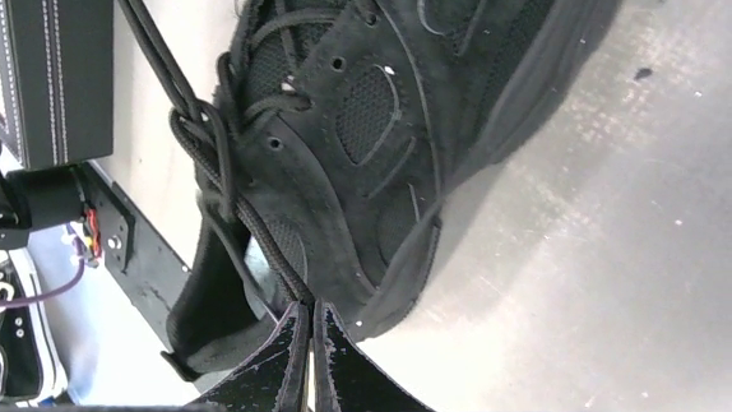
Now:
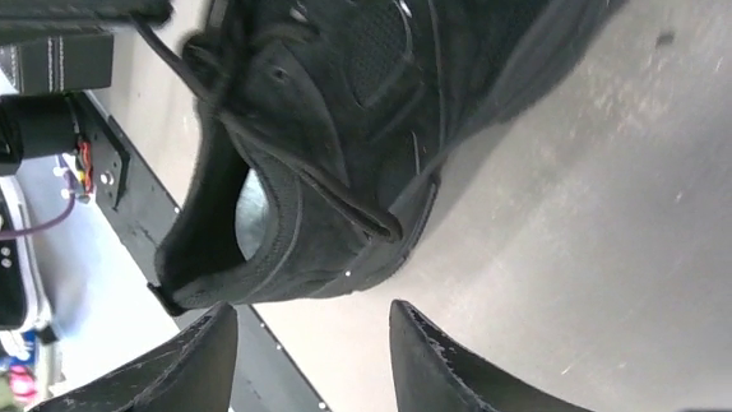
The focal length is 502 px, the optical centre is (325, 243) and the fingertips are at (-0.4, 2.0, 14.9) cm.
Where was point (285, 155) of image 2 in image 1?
[287, 218]
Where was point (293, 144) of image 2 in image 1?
[294, 207]
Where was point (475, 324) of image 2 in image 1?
[492, 362]
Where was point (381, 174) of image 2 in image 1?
[382, 225]
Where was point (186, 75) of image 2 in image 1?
[186, 143]
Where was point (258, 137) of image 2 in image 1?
[258, 203]
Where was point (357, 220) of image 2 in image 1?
[362, 271]
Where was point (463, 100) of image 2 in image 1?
[455, 148]
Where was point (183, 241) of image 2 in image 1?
[193, 307]
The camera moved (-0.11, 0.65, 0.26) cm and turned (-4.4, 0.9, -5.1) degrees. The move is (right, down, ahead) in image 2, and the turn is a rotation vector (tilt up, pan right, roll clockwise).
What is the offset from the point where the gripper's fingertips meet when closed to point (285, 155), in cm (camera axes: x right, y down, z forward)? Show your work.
In image 1: (287, 218)
Lens distortion: small
With the camera's turn undone = (287, 218) rotated by (4.4, -0.9, 5.1) degrees = (283, 175)
Parallax in y = 175 - 155 = 20 px
Pixels from centre = 175 - 243 = -68 px
Depth = (focal length * move down - pixels from centre * move ahead) / parallax = (502 * 0.65 - (-68) * 0.26) / 20 = (326.3 - (-17.68)) / 20 = 343.98 / 20 = 17.2 cm
Right of the camera = (x - centre x) * depth / focal length = (285 - 325) * 17.2 / 502 = -1.4 cm
Down from the camera = (y - centre y) * depth / focal length = (155 - 243) * 17.2 / 502 = -3.0 cm
Offset = (right, down, depth) - fingertips = (-1.4, -3.0, 17.2) - (-0.4, 2.0, 14.9) = (-1.0, -5.0, 2.3) cm
Between the fingers? no
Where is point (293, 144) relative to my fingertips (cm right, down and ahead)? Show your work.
In image 1: (294, 207)
Lens distortion: small
With the camera's turn undone = (294, 207) rotated by (4.4, -0.9, 5.1) degrees = (291, 165)
Parallax in y = 165 - 144 = 21 px
Pixels from centre = 165 - 243 = -78 px
Depth = (focal length * move down - pixels from centre * move ahead) / parallax = (502 * 0.65 - (-78) * 0.26) / 21 = (326.3 - (-20.28)) / 21 = 346.58 / 21 = 16.5 cm
Right of the camera = (x - centre x) * depth / focal length = (293 - 325) * 16.5 / 502 = -1.1 cm
Down from the camera = (y - centre y) * depth / focal length = (144 - 243) * 16.5 / 502 = -3.3 cm
Offset = (right, down, depth) - fingertips = (-1.1, -3.3, 16.5) - (-0.4, 2.0, 14.9) = (-0.7, -5.3, 1.6) cm
Between the fingers? no
